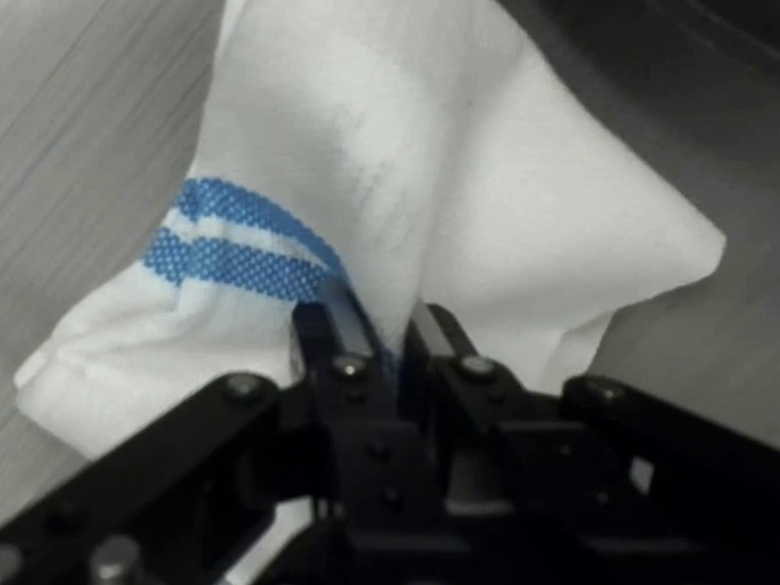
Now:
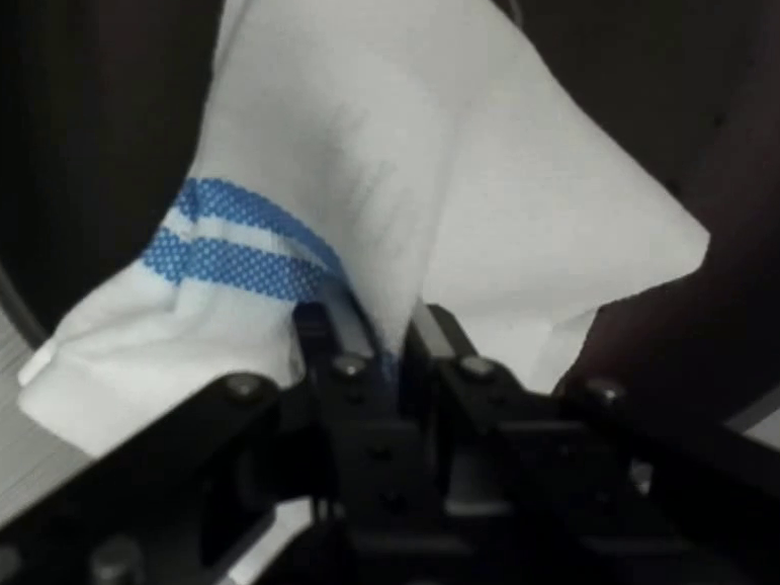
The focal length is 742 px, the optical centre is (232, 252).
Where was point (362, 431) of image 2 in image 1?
on the gripper
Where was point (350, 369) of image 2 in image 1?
on the gripper
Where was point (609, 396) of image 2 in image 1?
on the gripper
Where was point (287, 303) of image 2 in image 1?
moved
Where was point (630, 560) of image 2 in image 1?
on the gripper
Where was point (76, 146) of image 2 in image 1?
out of view
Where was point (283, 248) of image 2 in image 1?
moved
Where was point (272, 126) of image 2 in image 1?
moved
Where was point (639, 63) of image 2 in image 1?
out of view
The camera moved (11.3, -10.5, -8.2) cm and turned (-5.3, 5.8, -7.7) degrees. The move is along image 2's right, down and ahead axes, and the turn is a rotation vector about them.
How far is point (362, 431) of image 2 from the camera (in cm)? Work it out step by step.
Same point in image 1: it moves with the camera, so can't triangulate
Depth by eye ≈ 10.3 cm
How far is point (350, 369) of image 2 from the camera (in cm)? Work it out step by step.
Same point in image 1: it moves with the camera, so can't triangulate
Depth by eye ≈ 12.7 cm
